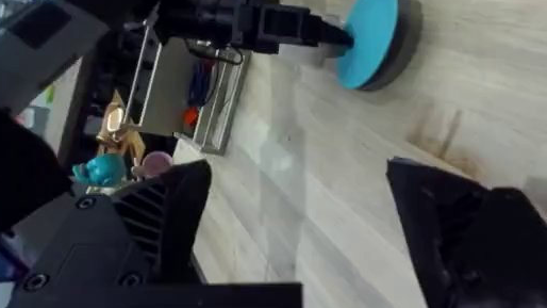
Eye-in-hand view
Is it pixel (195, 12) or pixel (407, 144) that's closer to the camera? Pixel (407, 144)
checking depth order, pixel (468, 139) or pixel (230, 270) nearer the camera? Pixel (468, 139)
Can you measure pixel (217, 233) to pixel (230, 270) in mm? 71 millimeters
